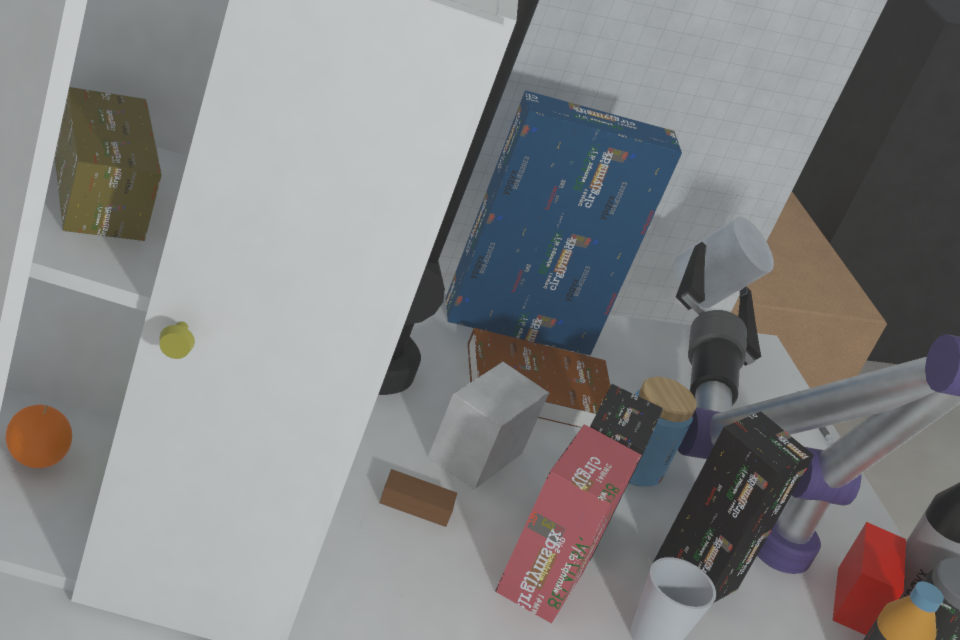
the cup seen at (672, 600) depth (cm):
159
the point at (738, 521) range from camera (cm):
166
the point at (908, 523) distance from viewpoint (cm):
341
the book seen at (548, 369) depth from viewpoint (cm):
195
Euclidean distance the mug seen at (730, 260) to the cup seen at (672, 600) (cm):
61
